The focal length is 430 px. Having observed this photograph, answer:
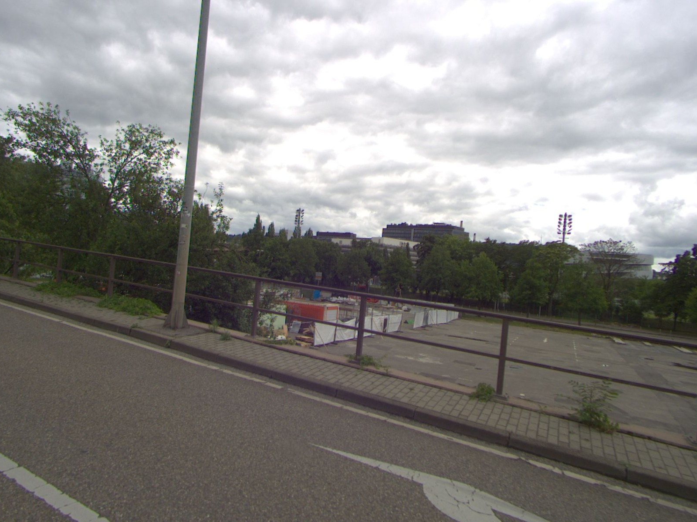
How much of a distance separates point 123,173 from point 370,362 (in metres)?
19.6

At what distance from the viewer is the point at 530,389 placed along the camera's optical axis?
25803 mm

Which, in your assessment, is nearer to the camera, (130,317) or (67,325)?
(67,325)

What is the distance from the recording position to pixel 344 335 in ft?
118

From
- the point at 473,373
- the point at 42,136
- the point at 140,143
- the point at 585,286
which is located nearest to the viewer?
the point at 42,136

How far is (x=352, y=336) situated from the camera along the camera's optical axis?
37401 mm

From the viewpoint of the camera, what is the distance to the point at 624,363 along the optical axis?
134 feet

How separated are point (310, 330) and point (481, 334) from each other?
2564 cm

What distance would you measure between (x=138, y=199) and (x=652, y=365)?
47.3 meters

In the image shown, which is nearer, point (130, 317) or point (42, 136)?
point (130, 317)

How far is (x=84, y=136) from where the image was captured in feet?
39.4

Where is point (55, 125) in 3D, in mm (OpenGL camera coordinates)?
(-7977, 3547, -11508)

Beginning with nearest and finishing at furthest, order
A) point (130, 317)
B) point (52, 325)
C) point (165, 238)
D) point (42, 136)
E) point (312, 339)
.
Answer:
point (52, 325)
point (130, 317)
point (165, 238)
point (42, 136)
point (312, 339)

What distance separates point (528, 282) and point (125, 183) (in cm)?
7074

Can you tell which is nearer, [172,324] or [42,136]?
[172,324]

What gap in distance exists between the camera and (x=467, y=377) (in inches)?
1068

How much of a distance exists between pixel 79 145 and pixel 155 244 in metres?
4.87

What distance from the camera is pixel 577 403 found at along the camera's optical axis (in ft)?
77.7

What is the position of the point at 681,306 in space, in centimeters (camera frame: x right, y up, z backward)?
(5957, -782, -7892)

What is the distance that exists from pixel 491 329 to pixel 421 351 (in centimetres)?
2666

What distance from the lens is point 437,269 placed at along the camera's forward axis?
79430 millimetres

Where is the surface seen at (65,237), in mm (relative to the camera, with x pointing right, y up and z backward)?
(-8460, 675, -12562)

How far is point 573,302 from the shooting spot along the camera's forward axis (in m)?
69.3
